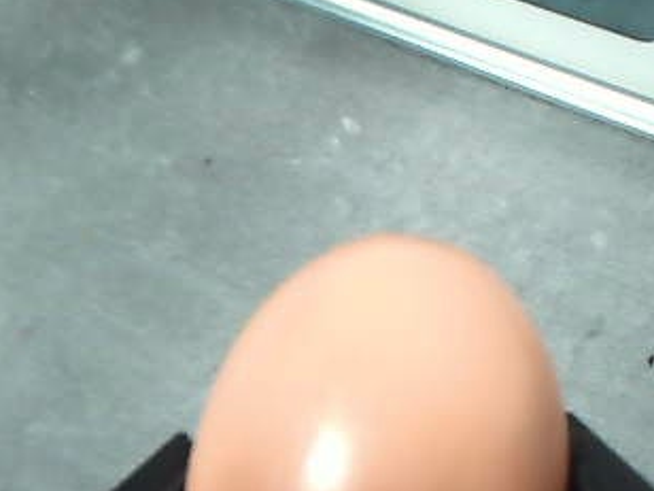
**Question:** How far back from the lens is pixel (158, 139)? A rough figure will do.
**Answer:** 46cm.

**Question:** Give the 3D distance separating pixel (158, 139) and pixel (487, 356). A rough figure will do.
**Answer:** 38cm.

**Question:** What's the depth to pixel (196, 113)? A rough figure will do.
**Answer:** 46cm.

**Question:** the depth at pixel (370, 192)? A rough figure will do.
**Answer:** 42cm.

